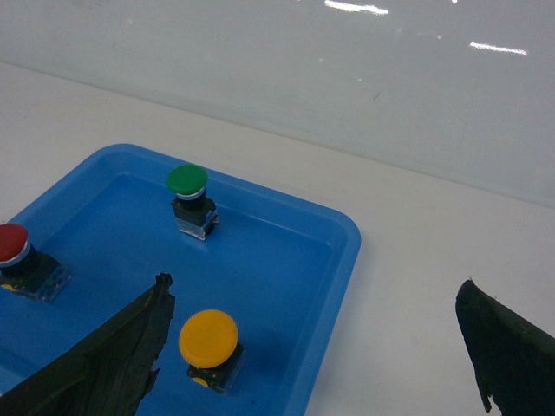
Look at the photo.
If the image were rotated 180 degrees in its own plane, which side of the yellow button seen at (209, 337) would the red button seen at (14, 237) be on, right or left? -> Right.
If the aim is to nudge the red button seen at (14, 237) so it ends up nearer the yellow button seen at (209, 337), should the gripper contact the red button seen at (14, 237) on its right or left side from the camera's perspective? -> Left.
